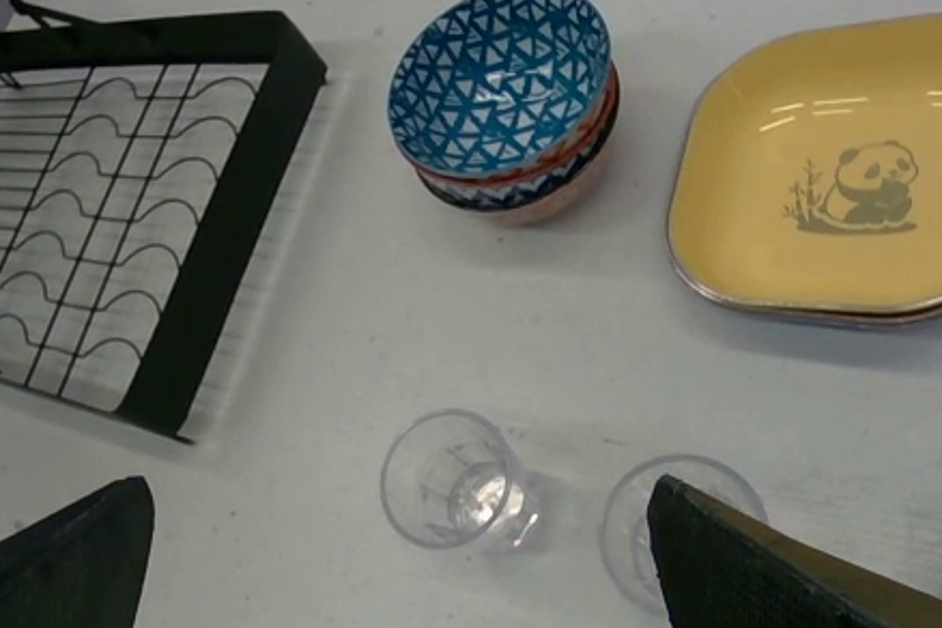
Quick one: lateral offset from the jaws to the tan plate located at (x=861, y=162)? In millimetres, please. Return JSON. Positive means left.
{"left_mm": -217}

How far must the end effector move forward until its tips are level with the tan plate located at (x=861, y=162)? In millimetres, please. Return JSON.
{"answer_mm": 244}

